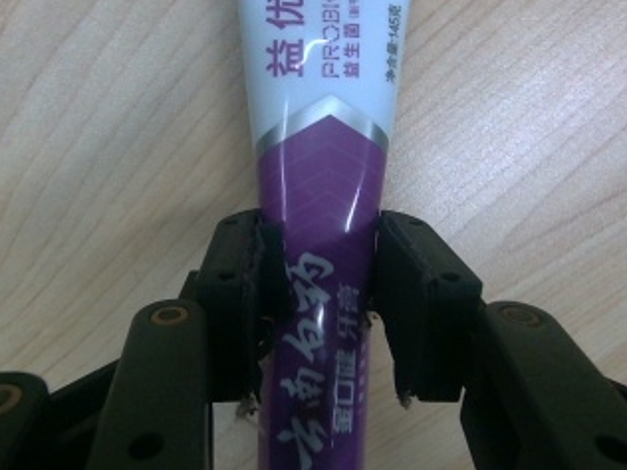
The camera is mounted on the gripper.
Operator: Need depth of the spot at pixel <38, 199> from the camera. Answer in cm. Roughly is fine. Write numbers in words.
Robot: Eleven centimetres.
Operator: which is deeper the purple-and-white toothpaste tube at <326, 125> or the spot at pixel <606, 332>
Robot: The spot at pixel <606, 332>.
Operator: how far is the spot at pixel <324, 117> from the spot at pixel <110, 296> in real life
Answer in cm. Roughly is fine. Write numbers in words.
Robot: Eight centimetres.
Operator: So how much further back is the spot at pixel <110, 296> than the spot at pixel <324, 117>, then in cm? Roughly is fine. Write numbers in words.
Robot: Four centimetres.
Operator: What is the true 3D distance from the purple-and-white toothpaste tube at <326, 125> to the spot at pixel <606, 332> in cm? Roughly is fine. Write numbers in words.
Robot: Eleven centimetres.
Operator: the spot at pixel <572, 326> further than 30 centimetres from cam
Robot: No.
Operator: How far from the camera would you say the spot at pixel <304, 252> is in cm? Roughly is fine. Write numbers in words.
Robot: Eight centimetres.
